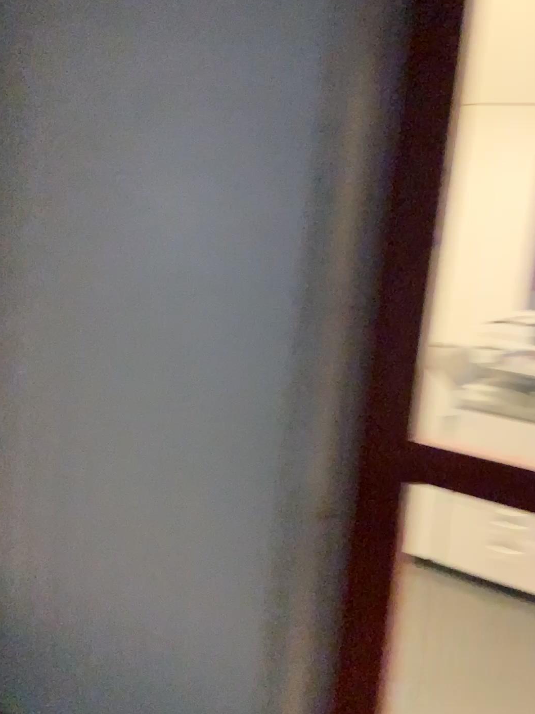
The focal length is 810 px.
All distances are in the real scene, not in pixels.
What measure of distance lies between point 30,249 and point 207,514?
0.80 m

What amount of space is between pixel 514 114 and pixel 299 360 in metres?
2.87

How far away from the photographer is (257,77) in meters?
1.65

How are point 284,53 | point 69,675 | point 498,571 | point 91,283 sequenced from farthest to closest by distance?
point 498,571
point 69,675
point 91,283
point 284,53

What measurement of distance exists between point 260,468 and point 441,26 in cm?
96

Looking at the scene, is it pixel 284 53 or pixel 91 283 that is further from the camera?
pixel 91 283

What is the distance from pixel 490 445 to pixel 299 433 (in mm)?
1969

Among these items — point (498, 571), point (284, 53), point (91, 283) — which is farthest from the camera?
point (498, 571)

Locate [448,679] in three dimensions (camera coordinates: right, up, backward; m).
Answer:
(0.63, -1.12, -2.83)

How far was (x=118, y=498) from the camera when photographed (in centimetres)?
196

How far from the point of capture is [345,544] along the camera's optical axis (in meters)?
1.76

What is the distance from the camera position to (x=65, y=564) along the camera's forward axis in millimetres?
2083

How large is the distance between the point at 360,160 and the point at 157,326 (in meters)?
0.58

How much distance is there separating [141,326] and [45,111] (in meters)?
0.58

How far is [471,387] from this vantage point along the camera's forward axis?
3593mm

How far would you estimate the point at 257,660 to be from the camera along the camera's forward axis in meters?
1.78

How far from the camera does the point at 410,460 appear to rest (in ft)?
5.48

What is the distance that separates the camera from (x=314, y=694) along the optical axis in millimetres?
1852

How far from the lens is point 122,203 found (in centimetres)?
186

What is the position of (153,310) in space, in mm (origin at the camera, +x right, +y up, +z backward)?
(-259, 105, -1848)

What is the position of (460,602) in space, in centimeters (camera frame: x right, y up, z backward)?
(81, -103, -343)

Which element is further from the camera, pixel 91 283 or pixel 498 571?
pixel 498 571
